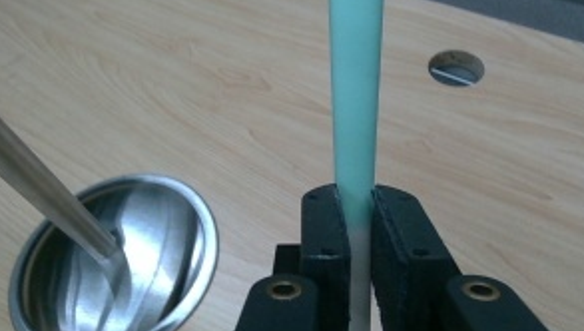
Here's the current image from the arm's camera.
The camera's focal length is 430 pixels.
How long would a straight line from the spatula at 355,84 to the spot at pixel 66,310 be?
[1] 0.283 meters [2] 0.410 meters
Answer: [1] 0.283 meters
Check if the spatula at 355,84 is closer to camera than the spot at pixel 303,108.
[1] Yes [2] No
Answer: [1] Yes
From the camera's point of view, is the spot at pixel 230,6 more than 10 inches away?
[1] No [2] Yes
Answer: [2] Yes
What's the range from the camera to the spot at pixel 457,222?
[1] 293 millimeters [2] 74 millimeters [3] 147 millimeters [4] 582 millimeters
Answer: [1] 293 millimeters
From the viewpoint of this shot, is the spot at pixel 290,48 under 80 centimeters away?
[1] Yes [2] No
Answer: [1] Yes
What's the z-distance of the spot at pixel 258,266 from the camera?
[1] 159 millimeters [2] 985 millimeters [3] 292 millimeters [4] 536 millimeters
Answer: [3] 292 millimeters
